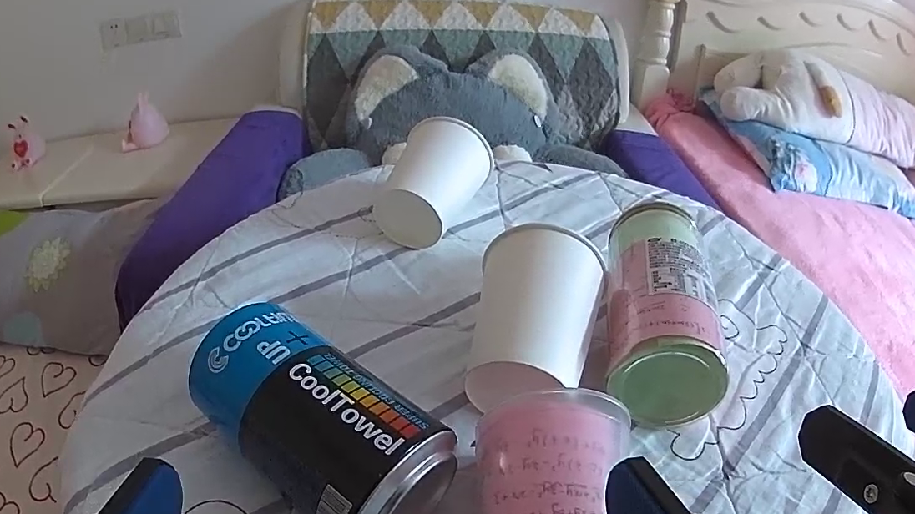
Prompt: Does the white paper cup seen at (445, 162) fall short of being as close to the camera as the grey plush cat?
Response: no

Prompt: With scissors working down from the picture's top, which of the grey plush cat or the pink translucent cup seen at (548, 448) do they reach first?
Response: the grey plush cat

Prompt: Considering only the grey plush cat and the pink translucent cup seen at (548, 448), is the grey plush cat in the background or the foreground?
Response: the background

